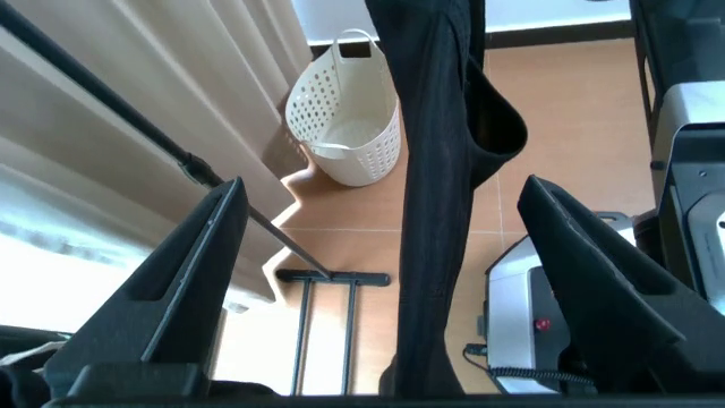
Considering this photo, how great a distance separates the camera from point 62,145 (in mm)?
599

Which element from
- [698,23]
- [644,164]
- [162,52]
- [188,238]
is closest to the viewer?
[188,238]

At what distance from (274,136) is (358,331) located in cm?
71.1

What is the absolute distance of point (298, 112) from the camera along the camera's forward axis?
130.3cm

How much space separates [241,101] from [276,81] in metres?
0.207

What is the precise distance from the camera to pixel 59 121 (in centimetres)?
57.4

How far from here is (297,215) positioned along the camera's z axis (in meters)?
1.446

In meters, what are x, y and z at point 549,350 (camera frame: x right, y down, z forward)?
(0.451, 0.350, 0.871)

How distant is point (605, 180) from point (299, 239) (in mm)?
1084

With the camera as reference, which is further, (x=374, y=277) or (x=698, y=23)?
(x=374, y=277)

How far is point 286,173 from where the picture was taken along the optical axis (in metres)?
1.433

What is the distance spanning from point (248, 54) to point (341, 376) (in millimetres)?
1018

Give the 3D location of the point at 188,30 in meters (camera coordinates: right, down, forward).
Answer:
(-0.391, -0.397, 0.844)

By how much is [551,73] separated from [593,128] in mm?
289

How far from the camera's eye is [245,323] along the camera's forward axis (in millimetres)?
1309

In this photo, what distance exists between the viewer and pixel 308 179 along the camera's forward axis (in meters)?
1.501

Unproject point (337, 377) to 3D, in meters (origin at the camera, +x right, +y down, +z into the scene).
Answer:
(-0.072, 0.558, 1.178)

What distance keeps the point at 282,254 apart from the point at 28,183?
90.0 centimetres

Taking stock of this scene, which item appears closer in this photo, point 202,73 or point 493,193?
point 202,73

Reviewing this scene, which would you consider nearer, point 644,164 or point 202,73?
point 202,73

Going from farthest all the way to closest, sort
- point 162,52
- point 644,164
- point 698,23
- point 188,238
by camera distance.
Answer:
point 644,164 → point 162,52 → point 698,23 → point 188,238

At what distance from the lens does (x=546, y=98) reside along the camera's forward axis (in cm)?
140.7

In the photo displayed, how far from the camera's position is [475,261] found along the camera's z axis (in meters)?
1.230
